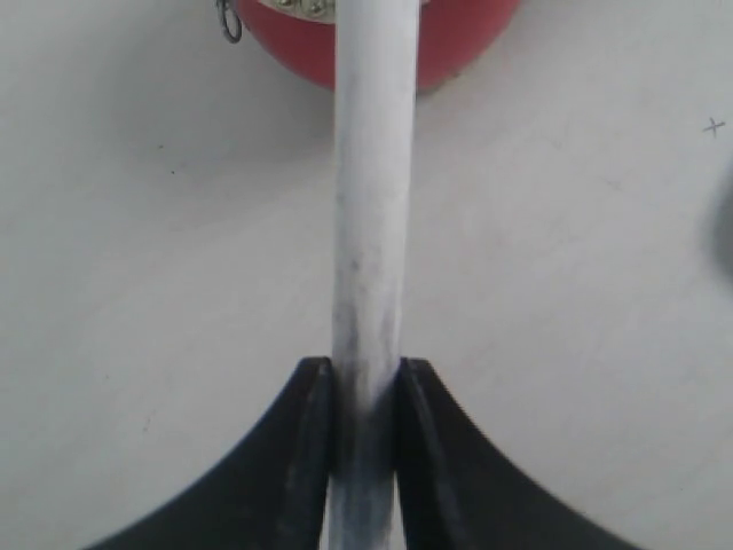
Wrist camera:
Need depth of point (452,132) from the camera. 289 mm
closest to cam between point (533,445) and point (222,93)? Point (533,445)
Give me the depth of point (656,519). 260 mm
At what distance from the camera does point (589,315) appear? 271 mm
